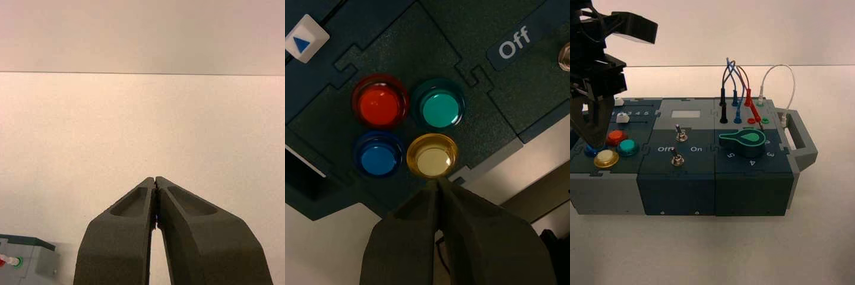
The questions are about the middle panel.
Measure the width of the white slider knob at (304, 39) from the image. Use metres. Approx. 0.019 metres.
